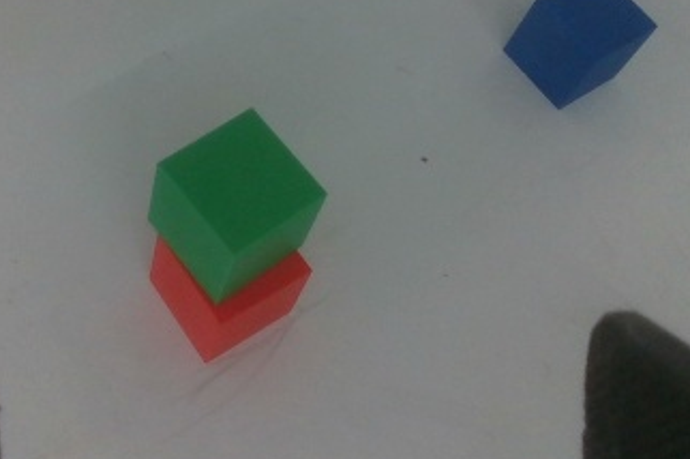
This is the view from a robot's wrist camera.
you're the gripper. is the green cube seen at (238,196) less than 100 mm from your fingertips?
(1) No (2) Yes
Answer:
1
